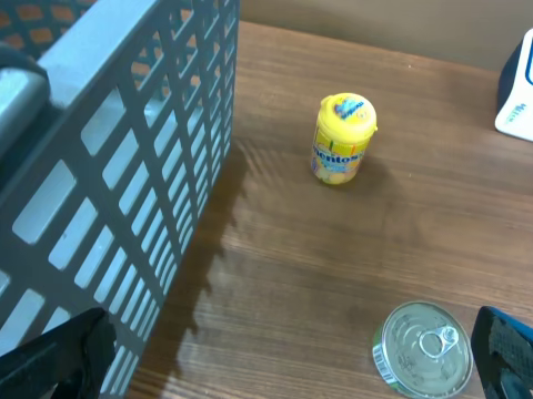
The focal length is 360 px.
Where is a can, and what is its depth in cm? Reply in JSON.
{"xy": [345, 126], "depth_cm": 33.5}
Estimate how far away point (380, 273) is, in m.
0.358
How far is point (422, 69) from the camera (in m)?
0.534
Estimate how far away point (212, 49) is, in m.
0.224
